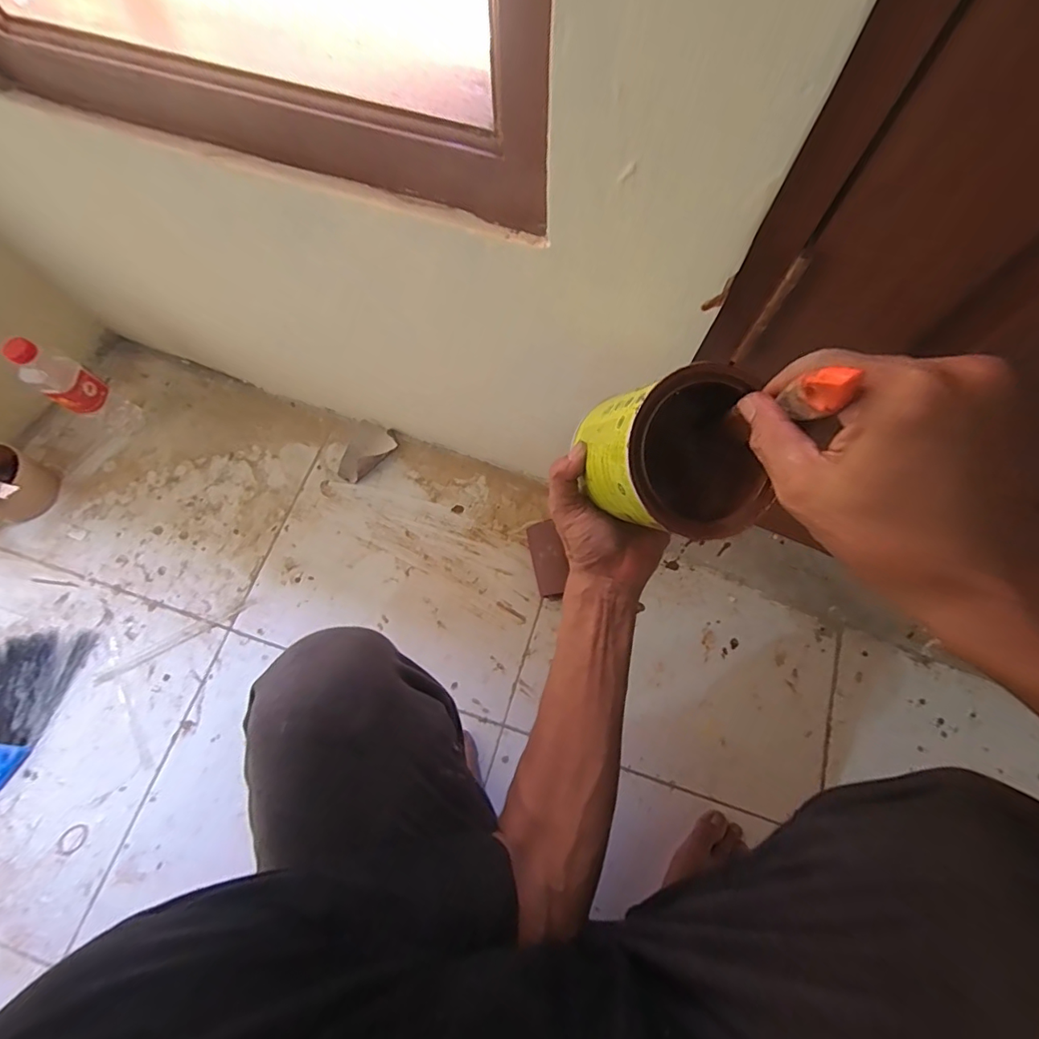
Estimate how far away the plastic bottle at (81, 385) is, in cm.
72.4
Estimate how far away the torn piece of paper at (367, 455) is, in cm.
78.3
